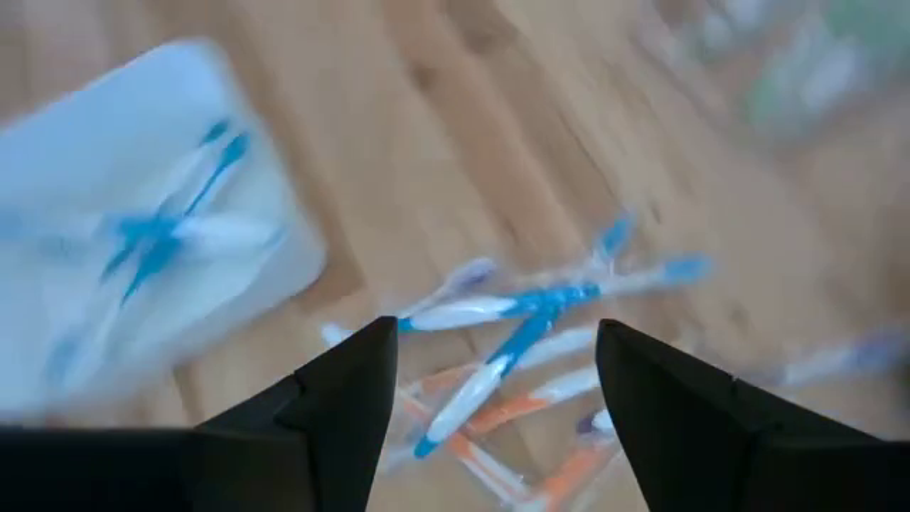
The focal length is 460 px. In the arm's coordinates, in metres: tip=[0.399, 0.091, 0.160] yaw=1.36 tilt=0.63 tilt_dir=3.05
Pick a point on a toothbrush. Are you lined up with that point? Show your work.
Toothbrush: at (481, 384)
Where the gripper would land if lowered vertically: (497, 365)
Error right in the picture ≈ -0.010 m
Error up in the picture ≈ -0.010 m
Picture right, in the arm's axes = (cos(yaw), sin(yaw)) = (cos(1.36), sin(1.36)) = (0.209, 0.978)
Picture up, in the arm's axes = (-sin(yaw), cos(yaw)) = (-0.978, 0.209)
Move = error right * picture right + error up * picture up = -0.010 * (0.209, 0.978) + (-0.010) * (-0.978, 0.209) = (0.008, -0.012) m
Target = tip + move = (0.399, 0.091) + (0.008, -0.012) = (0.407, 0.079) m
Length of the move = sqrt(0.008^2 + (-0.012)^2) = 0.014 m
Lined up (within 0.02 m)? 0.014 < 0.02, so yes
